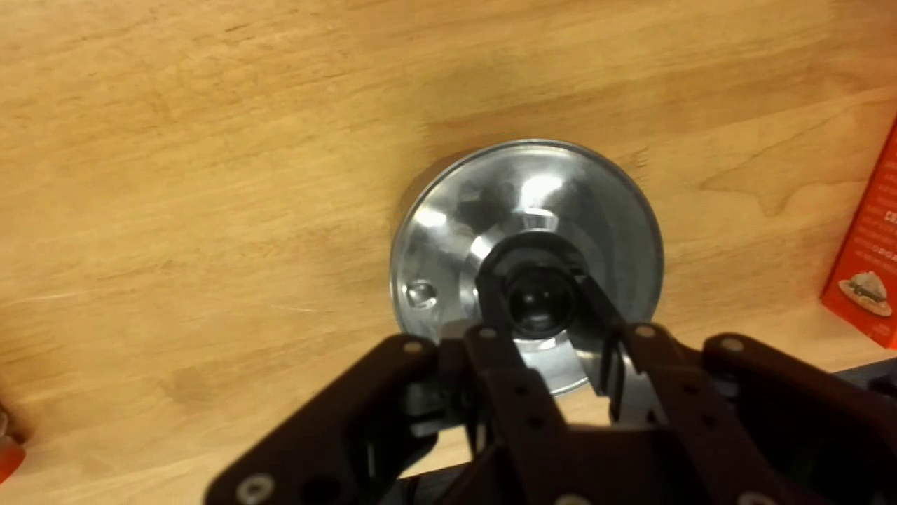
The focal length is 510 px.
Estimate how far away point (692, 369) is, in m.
0.104
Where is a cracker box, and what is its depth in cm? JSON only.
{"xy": [860, 286], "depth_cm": 34.4}
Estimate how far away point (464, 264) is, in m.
0.179
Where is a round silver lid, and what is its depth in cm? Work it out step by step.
Position in the image: (524, 186)
Endpoints: (392, 248), (656, 223)
Size in the image = √((656 - 392)² + (248 - 223)²) = 265 px
Actual size ≈ 9.4 cm
Distance from the camera = focal length · actual size / size in the image = 510 · 9.4 / 265 = 18.1 cm
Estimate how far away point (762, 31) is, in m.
0.293
